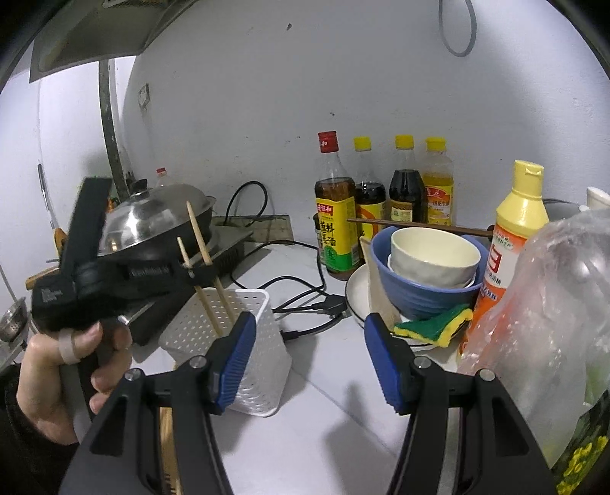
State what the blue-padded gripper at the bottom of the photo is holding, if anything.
The gripper is open and isn't holding anything.
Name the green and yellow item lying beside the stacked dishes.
A sponge or scrubbing cloth
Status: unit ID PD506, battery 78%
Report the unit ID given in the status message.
PD506
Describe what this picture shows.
A kitchen counter with sauce bottles, stacked bowls, a white basket and a lidded pan is seen past an open gripper, while a hand holds another black device on the left.
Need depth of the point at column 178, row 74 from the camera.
Approx. 19.4 in
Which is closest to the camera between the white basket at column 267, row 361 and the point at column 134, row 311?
The white basket at column 267, row 361
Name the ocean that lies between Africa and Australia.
The Indian Ocean
